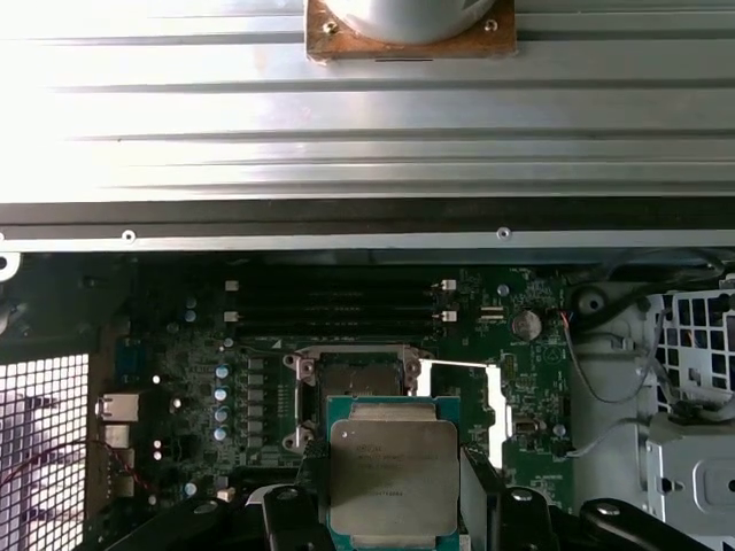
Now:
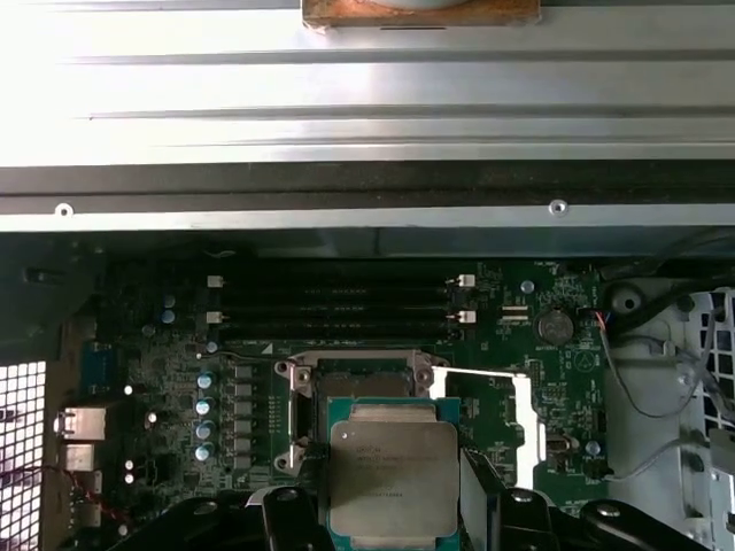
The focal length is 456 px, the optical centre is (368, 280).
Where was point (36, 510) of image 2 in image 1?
[82, 479]
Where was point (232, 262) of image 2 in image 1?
[246, 268]
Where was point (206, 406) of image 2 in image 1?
[223, 393]
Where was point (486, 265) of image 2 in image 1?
[467, 271]
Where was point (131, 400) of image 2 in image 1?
[158, 388]
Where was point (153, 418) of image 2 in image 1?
[177, 403]
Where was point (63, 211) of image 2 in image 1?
[128, 236]
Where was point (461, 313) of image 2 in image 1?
[443, 313]
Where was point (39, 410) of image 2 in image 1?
[84, 395]
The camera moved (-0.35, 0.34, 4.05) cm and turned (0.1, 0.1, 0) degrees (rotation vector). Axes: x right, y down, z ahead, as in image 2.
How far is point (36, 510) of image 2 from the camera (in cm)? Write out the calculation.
Same point in image 1: (82, 479)
Lens distortion: small
Corrected for the turn = (82, 479) rotated by (-0.1, -0.1, 0) degrees = (81, 480)
Shift in x = 81 − 36 = 45 px
Pixels from centre = 81 − 368 = -287 px
Depth = (focal length × move right − pixels from centre × move ahead) ÷ shift = (456 × (-0.35) − (-287) × 4.05) ÷ 45 = (-159.6 − (-1162.35)) ÷ 45 = 1002.75 ÷ 45 = 22.3 cm
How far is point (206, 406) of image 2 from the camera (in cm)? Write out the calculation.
Same point in image 1: (223, 393)
Lens distortion: small
Corrected for the turn = (223, 393) rotated by (-0.1, -0.1, 0) degrees = (222, 394)
Shift in x = 222 − 206 = 16 px
Pixels from centre = 222 − 368 = -146 px
Depth = (focal length × move right − pixels from centre × move ahead) ÷ shift = (456 × (-0.35) − (-146) × 4.05) ÷ 16 = (-159.6 − (-591.3)) ÷ 16 = 431.7 ÷ 16 = 27.0 cm
